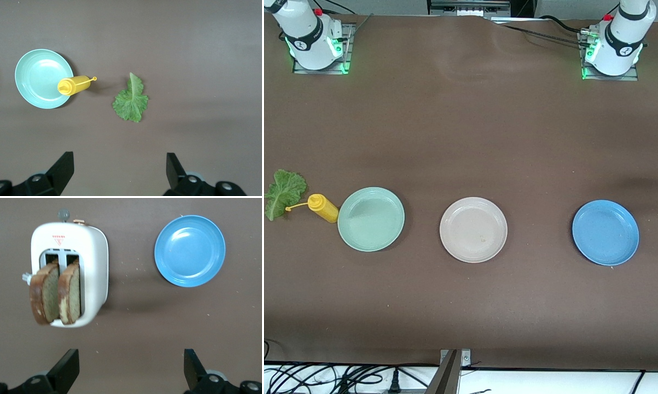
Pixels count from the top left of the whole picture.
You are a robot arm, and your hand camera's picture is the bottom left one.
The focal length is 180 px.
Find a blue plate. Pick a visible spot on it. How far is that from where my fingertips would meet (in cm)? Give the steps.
Where the fingertips would meet: at (132, 352), depth ≈ 16.4 cm
Blue plate: at (190, 250), depth ≈ 51.3 cm
Ahead = object depth - fingertip depth = 51.3 - 16.4 = 34.9 cm
Right of the fingertips ≈ 14.4 cm
Down from the fingertips ≈ -16.2 cm
Total distance = √(ahead² + right² + down²) = √(34.9² + 14.4² + (-16.2)²) = 41.1 cm
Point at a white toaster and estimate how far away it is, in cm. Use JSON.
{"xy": [95, 278], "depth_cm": 37.8}
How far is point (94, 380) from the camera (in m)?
0.612
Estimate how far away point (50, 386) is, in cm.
9.9
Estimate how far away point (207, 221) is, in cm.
47.7
